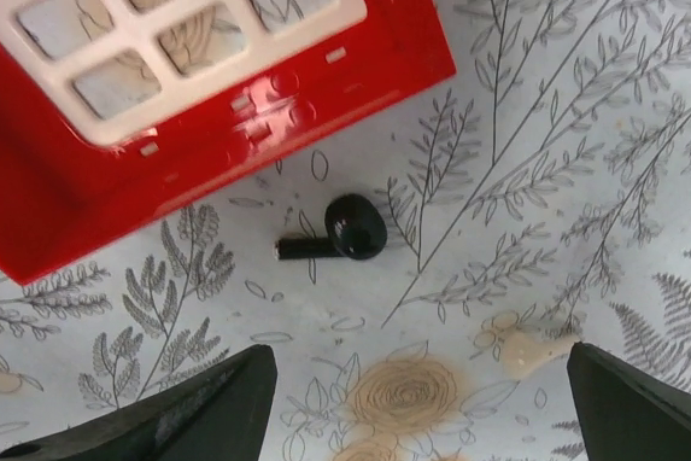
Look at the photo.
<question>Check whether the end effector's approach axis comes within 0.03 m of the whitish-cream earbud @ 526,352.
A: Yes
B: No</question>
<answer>B: No</answer>
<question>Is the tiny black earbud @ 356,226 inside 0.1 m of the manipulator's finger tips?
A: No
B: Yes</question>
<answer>B: Yes</answer>
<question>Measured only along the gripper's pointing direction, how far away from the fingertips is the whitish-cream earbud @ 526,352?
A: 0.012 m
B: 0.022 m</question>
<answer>B: 0.022 m</answer>
